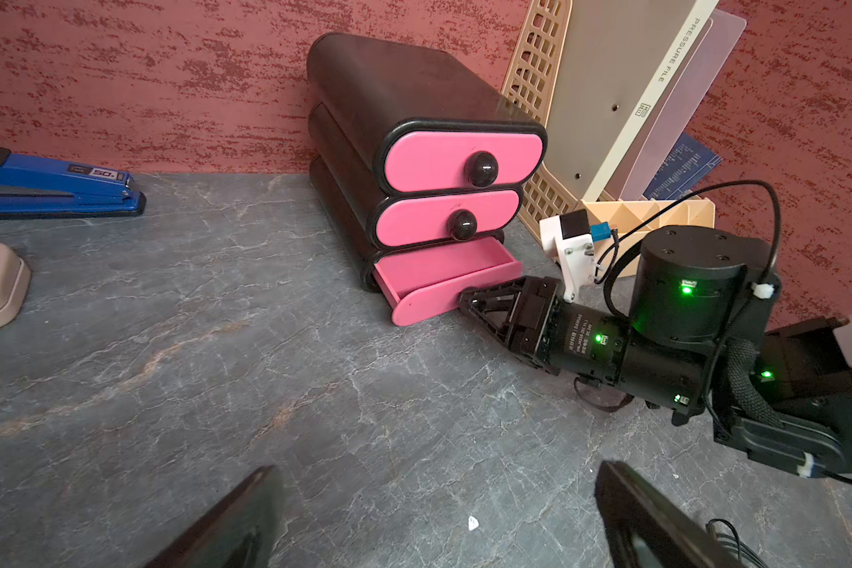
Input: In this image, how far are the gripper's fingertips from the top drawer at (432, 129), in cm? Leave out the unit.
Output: 24.2
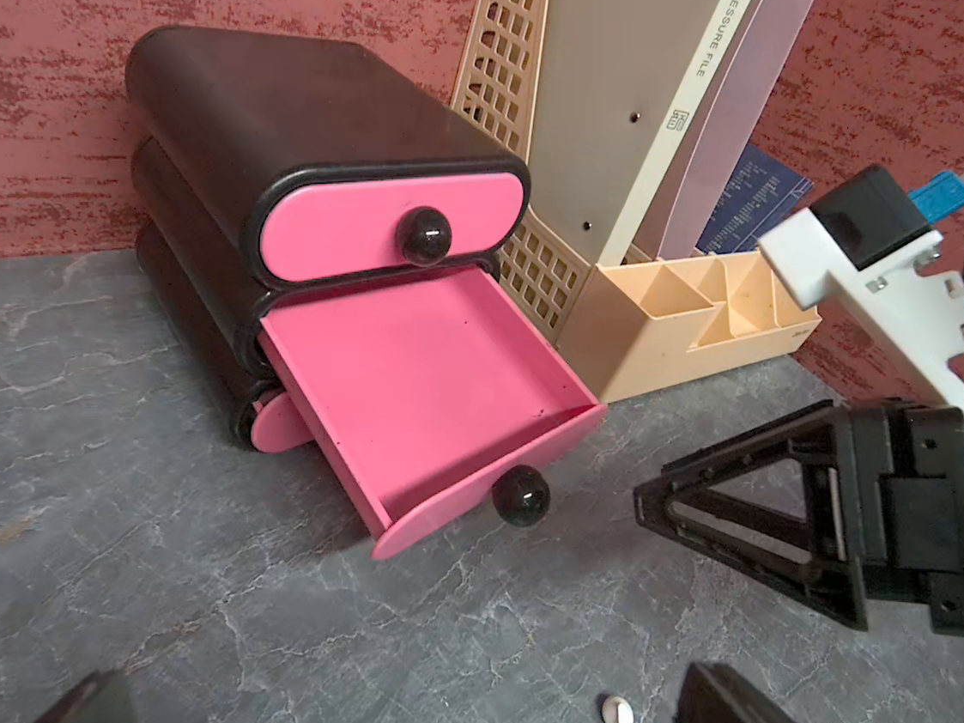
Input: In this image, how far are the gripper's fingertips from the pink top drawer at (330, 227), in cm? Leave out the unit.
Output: 23.3
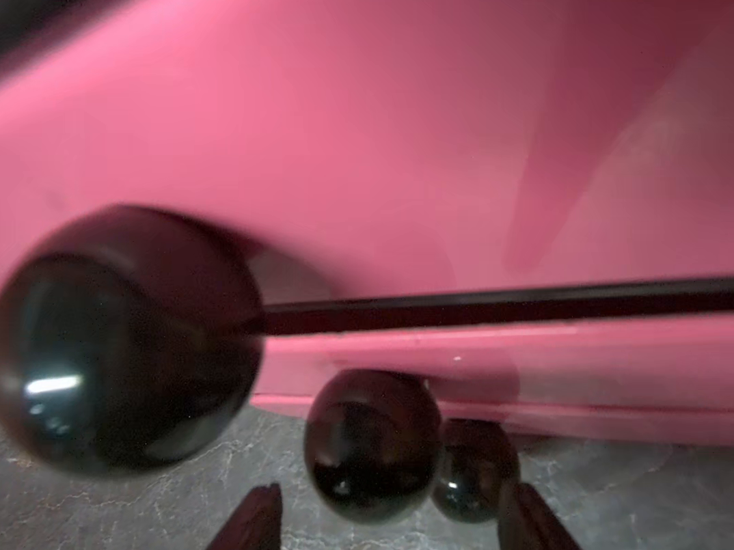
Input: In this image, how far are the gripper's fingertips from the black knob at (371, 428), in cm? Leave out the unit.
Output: 1.9
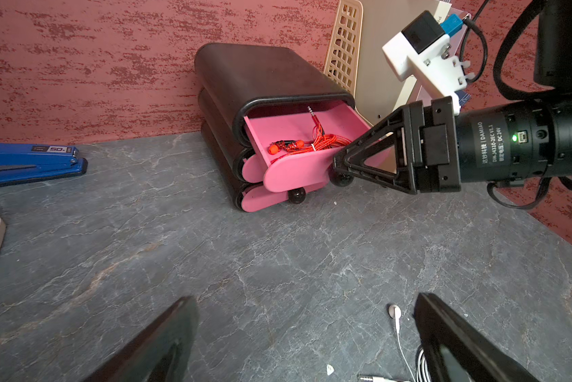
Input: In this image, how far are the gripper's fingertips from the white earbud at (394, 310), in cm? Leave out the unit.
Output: 26.9
